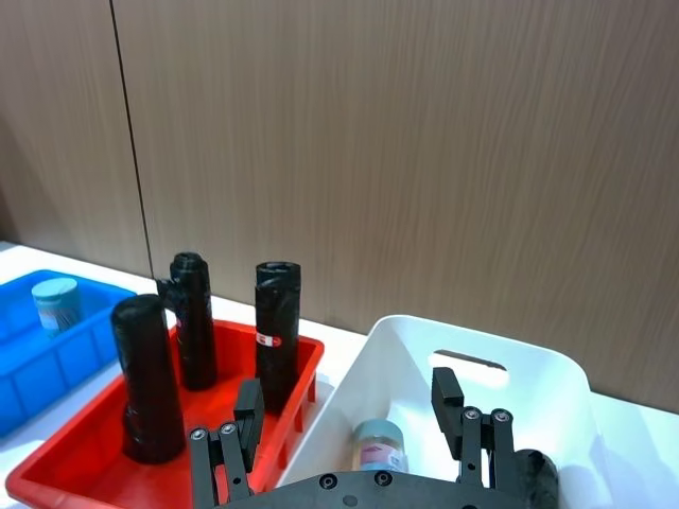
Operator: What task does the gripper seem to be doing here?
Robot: It seems to be sorting objects into different bins.
Operator: How far back from the lens is the white box near [468, 345] in m? Roughly is fine. Return JSON.
Robot: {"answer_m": 0.43}
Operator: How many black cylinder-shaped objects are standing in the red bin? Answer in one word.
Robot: Three
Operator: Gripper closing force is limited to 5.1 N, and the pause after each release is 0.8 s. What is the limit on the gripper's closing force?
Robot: The gripper's closing force is limited to 5.1 N.
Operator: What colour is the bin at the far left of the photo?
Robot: The bin at the far left is blue.
Operator: Is distance camera to the blue box near [32, 354] smaller than 0.19m? Return JSON.
Robot: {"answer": false}
